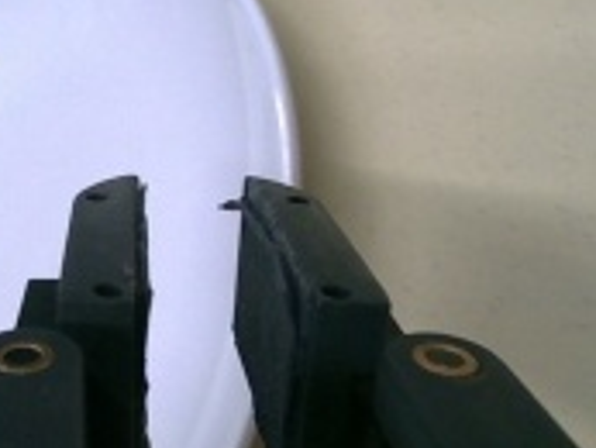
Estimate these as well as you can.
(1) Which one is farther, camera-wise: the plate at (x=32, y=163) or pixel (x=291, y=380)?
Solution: Between the plate at (x=32, y=163) and pixel (x=291, y=380), the greater distance from the camera belongs to the plate at (x=32, y=163).
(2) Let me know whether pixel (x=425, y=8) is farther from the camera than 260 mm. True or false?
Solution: false
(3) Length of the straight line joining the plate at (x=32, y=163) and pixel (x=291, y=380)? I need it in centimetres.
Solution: Taking depth into account, the plate at (x=32, y=163) and pixel (x=291, y=380) are 15.5 cm apart.
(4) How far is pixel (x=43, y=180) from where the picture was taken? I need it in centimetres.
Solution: Pixel (x=43, y=180) has a depth from the camera of 20.8 cm.
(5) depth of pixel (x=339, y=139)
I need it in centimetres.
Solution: The distance from the camera to pixel (x=339, y=139) is 15.2 cm.
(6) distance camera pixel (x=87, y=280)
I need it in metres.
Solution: Along the camera's viewing axis, pixel (x=87, y=280) is 0.079 m out.
